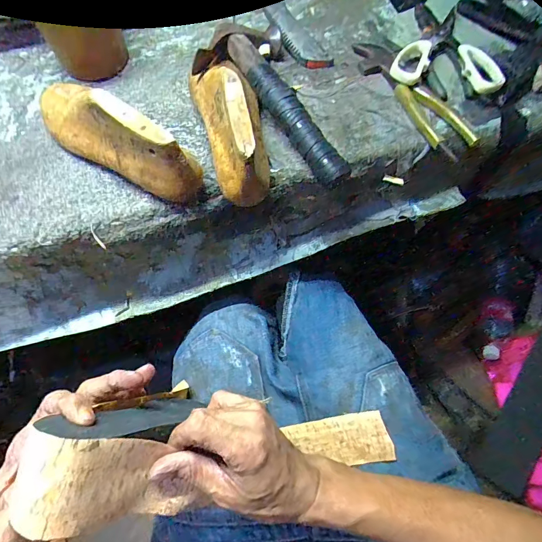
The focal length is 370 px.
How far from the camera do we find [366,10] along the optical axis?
1.661 ft

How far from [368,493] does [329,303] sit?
242 millimetres

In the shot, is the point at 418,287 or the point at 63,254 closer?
the point at 63,254

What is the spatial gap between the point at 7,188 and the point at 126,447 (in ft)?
1.045

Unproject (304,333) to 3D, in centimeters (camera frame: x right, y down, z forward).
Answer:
(4.5, 8.4, 49.2)

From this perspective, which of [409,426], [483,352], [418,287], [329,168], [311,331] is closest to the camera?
[329,168]

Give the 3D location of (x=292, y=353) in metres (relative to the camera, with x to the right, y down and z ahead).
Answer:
(0.029, 0.114, 0.508)

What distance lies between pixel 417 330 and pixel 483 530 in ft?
2.476

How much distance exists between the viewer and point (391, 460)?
0.399 m

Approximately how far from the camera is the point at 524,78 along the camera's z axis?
45.7 cm

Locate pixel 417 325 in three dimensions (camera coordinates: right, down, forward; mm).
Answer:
(400, 148, 1005)

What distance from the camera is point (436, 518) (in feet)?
0.973

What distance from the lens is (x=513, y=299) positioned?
882 mm

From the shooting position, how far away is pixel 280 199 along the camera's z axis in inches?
17.10

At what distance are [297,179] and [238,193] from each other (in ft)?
0.284

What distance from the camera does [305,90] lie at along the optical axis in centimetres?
45.9

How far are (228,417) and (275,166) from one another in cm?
26.8

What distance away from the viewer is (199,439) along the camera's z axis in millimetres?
273

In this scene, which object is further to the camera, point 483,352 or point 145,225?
point 483,352

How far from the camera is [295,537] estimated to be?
37.3 centimetres

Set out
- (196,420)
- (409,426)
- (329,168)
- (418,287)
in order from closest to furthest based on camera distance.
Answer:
(196,420) → (329,168) → (409,426) → (418,287)

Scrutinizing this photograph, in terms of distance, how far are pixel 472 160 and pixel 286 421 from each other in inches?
16.18

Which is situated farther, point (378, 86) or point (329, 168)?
point (378, 86)
